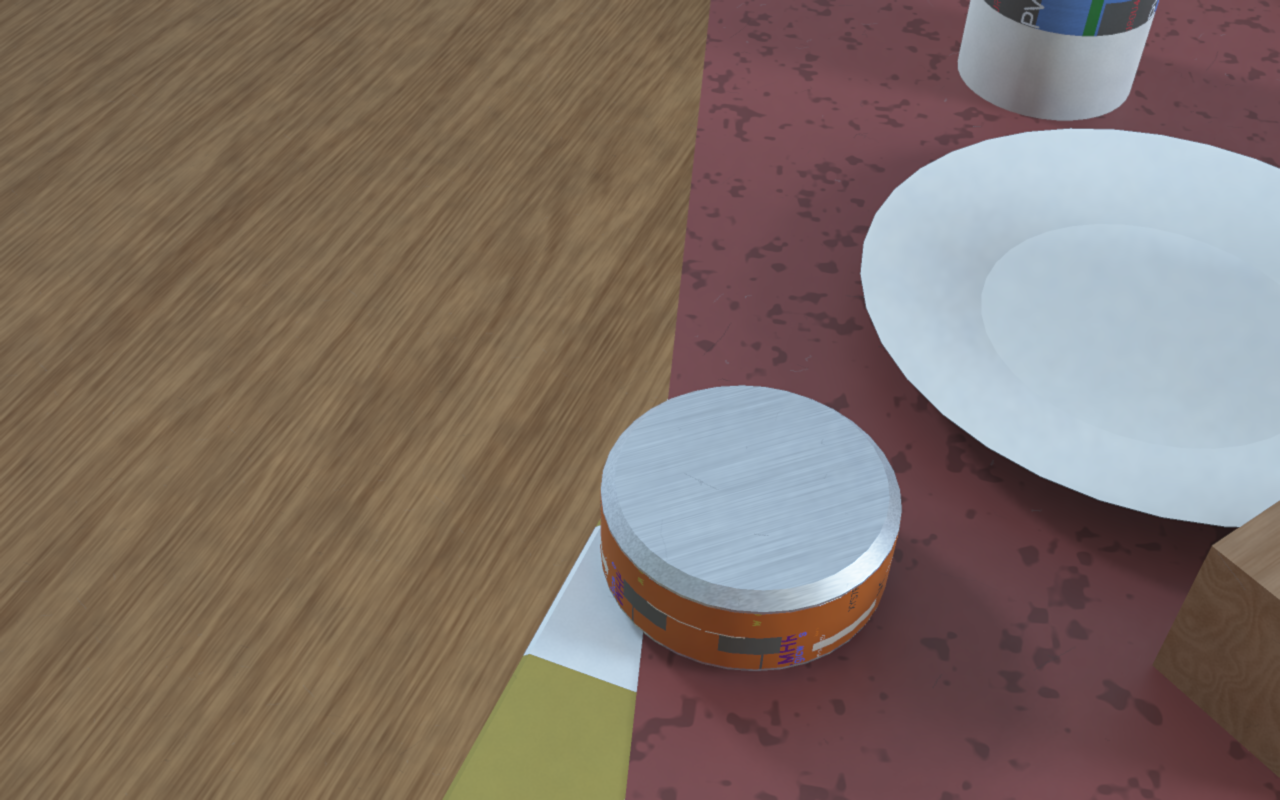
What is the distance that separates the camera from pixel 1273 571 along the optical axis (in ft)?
1.118

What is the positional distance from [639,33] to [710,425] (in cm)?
199.4

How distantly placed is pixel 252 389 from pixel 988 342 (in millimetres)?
1331

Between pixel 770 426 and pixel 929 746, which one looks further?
pixel 770 426

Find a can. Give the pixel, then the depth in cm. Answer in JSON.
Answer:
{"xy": [747, 527], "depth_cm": 37.0}

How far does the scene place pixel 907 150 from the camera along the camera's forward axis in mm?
563

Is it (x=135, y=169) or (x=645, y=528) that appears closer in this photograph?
(x=645, y=528)

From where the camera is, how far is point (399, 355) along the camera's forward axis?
1.712 metres

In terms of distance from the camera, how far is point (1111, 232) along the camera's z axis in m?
0.520

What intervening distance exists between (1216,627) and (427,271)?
155.6 cm

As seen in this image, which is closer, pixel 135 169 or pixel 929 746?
pixel 929 746

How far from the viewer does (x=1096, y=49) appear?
1.832 ft

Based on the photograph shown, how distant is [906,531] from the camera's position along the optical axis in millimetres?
416

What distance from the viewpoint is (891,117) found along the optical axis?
580 mm

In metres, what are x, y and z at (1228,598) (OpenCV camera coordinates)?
(0.151, 0.051, 0.349)

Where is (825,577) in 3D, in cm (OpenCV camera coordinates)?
(4.9, 4.7, 35.9)

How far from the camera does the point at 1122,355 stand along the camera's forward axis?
470mm

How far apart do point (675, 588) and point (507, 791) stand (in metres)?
0.068
